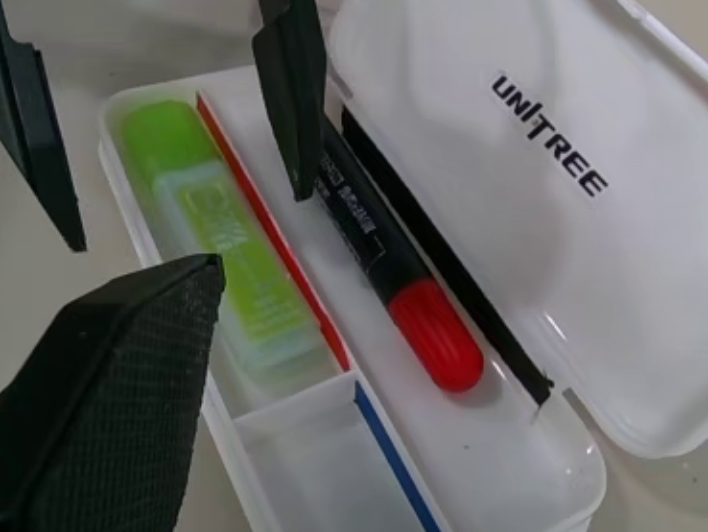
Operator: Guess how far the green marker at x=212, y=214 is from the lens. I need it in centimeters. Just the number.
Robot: 25.6
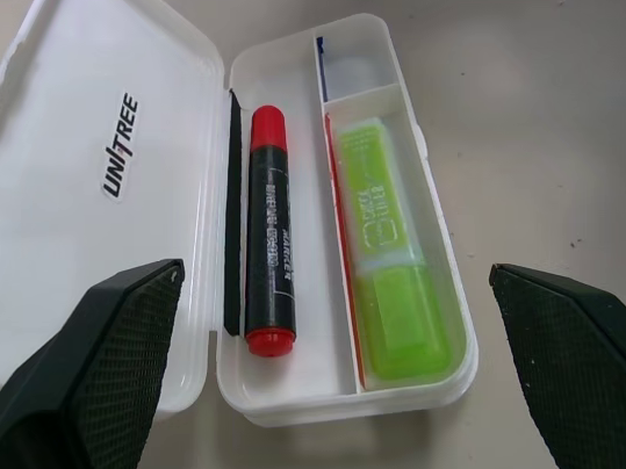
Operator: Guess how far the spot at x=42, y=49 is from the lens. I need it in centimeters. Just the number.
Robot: 15.9
